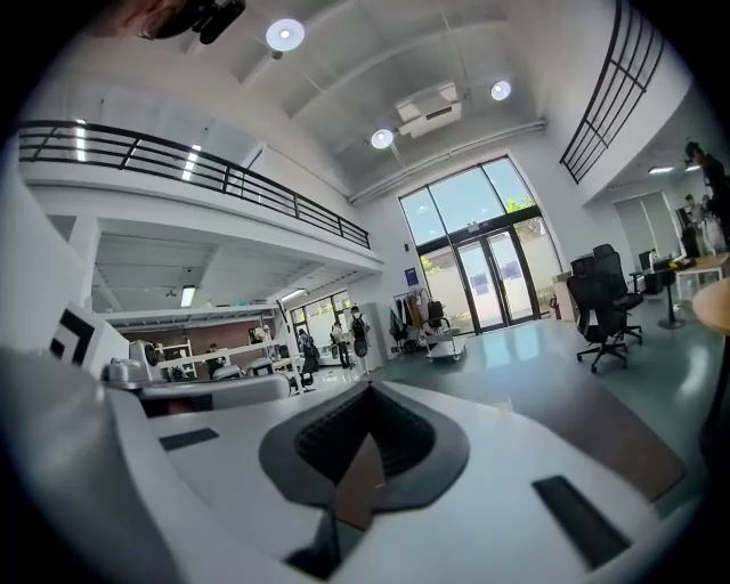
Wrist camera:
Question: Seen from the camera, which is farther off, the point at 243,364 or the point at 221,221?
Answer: Checking the point at 243,364 against the point at 221,221, the farther from the camera turns out to be the point at 243,364.

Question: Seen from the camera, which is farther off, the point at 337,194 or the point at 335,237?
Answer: Checking the point at 337,194 against the point at 335,237, the farther from the camera turns out to be the point at 337,194.

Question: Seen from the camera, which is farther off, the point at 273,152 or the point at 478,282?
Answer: Checking the point at 273,152 against the point at 478,282, the farther from the camera turns out to be the point at 478,282.

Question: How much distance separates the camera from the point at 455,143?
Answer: In this image, the depth of the point at 455,143 is roughly 11.7 feet.

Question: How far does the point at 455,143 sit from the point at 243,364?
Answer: The straight-line distance between the point at 243,364 and the point at 455,143 is 31.9 feet.

